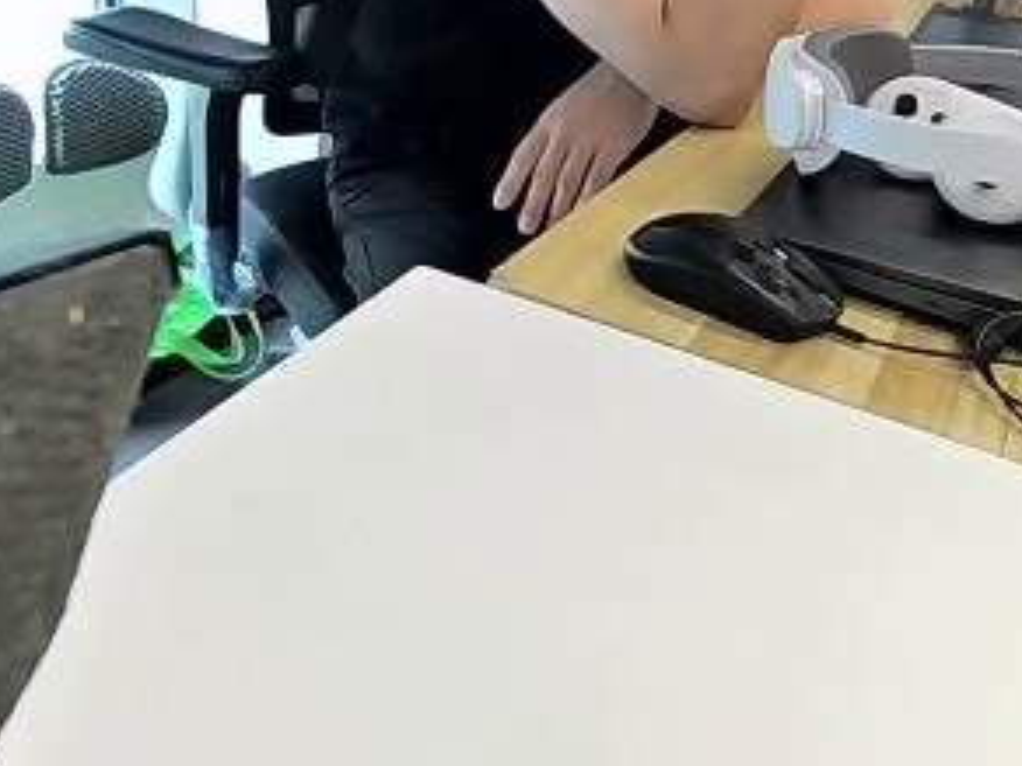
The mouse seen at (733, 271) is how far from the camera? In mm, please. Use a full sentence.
In this image, the depth of the mouse seen at (733, 271) is roughly 481 mm.
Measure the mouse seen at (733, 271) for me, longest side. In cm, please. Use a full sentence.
In the real world, the longest dimension of the mouse seen at (733, 271) is about 10.6 cm.
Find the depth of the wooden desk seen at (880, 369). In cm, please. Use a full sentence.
Along the camera's viewing axis, the wooden desk seen at (880, 369) is 46.3 cm out.
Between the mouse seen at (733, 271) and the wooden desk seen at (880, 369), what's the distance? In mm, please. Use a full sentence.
The estimated distance from the wooden desk seen at (880, 369) to the mouse seen at (733, 271) is 78 mm.
